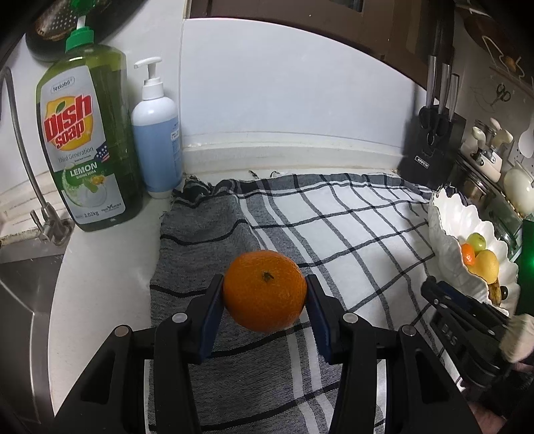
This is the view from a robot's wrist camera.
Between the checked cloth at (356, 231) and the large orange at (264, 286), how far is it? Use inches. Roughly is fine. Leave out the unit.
8

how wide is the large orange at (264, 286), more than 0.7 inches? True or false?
True

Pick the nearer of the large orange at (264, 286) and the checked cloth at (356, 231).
large orange

